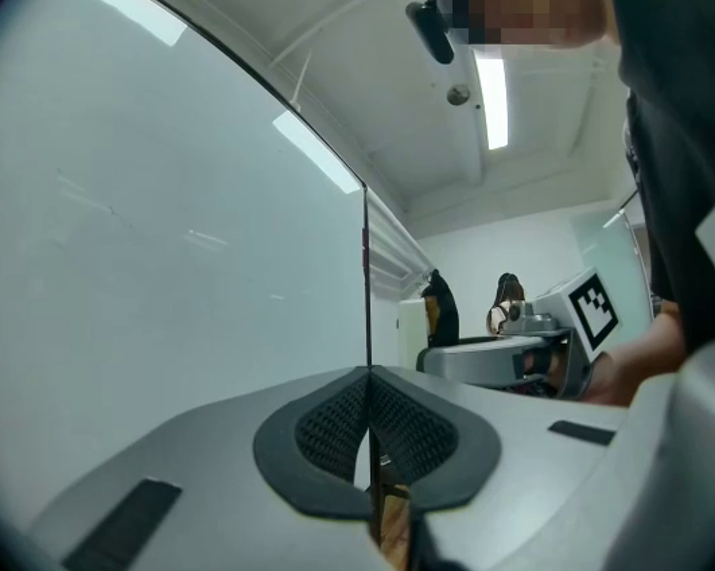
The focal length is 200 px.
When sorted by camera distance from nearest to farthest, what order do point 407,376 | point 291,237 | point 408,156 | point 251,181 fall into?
point 407,376
point 251,181
point 291,237
point 408,156

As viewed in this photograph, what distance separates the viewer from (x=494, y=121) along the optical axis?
1243 mm

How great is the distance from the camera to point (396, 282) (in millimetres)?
2903

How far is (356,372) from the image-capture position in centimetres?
10.1

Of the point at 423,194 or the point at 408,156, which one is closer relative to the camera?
the point at 408,156

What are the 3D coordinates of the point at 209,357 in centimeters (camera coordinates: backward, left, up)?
(-21.2, 17.8, -8.8)

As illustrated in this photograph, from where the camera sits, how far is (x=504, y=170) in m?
2.344

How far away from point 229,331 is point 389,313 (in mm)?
2542

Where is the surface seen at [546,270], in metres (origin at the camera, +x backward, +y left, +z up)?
(-1.889, -2.278, 0.162)

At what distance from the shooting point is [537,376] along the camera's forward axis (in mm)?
127

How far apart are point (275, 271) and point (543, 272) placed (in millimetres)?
2862

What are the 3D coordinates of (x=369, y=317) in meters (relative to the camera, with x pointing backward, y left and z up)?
(-0.553, -0.033, -0.087)

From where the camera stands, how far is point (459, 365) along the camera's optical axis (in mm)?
133

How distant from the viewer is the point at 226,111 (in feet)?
0.771

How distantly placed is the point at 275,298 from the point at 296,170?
26.6 centimetres

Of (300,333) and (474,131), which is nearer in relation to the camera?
(300,333)

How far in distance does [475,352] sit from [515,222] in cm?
303.2

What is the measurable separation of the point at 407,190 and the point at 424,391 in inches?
137.28

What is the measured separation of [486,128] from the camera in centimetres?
133.4

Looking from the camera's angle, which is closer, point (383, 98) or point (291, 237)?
point (291, 237)

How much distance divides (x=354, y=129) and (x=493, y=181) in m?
2.146

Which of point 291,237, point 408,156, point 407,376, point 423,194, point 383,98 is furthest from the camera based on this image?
point 423,194

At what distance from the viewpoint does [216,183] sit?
23.4 centimetres
